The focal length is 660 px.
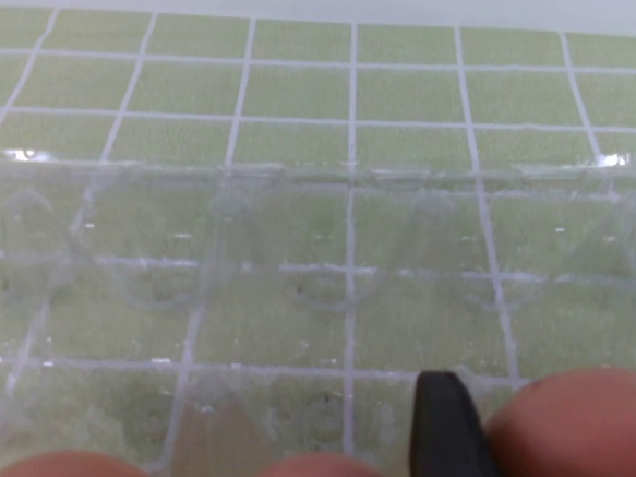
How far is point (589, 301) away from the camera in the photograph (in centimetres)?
22.5

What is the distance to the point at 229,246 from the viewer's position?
23.5 centimetres

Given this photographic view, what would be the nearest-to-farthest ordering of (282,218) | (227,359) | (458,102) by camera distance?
(227,359) → (282,218) → (458,102)

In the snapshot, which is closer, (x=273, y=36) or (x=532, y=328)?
(x=532, y=328)

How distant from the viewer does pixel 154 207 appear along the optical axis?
0.246 meters

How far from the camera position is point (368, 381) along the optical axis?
20.2 cm

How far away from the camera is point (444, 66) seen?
1.025ft

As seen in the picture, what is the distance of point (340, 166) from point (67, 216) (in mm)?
105

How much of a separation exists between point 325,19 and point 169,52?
0.079m

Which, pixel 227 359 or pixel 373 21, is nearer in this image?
pixel 227 359

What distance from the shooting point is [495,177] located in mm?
264

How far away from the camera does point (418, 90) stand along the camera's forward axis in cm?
30.0

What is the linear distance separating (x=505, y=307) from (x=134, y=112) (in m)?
0.171

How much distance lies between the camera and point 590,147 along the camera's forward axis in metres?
0.277

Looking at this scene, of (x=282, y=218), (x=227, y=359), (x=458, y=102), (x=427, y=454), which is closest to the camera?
(x=427, y=454)

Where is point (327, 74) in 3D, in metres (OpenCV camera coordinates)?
(0.005, -0.076, 0.307)

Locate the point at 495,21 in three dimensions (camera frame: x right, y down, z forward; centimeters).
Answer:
(8.7, -10.6, 32.8)

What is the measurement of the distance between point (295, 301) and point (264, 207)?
45 millimetres

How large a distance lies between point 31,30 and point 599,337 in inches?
11.17

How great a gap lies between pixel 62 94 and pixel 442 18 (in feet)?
0.595

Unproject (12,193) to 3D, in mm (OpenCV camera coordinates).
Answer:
(-113, -17, 246)

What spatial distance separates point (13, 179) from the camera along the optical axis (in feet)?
0.826

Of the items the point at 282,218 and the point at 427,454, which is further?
the point at 282,218
